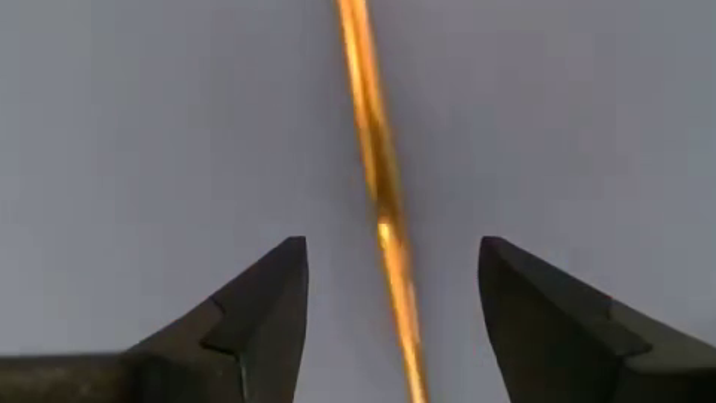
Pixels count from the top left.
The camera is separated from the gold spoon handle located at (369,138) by 121 mm.
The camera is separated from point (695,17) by 115 mm.
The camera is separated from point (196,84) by 116 mm.
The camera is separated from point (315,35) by 113 mm.
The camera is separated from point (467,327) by 139 mm.
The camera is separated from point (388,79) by 117 mm.
